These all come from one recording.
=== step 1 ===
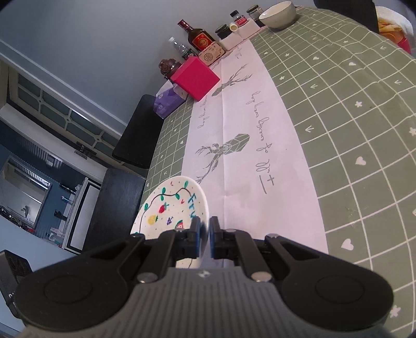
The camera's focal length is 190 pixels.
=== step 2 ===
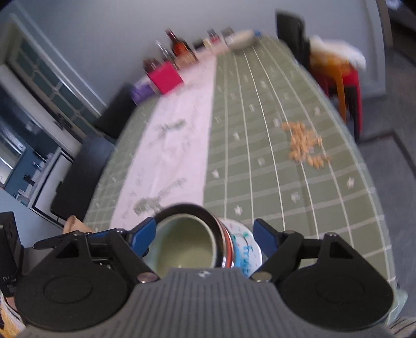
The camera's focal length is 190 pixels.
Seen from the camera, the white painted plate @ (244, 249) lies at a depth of 257 mm.
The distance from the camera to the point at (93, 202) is 621 mm.
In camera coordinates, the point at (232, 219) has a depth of 325 mm.
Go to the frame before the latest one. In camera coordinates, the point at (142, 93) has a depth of 1020 mm.
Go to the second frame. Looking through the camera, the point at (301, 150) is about 332 mm away.
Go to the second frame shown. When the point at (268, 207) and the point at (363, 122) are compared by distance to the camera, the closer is the point at (268, 207).
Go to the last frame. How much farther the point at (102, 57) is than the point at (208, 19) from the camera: 184 mm.
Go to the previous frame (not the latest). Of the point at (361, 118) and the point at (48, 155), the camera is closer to the point at (361, 118).
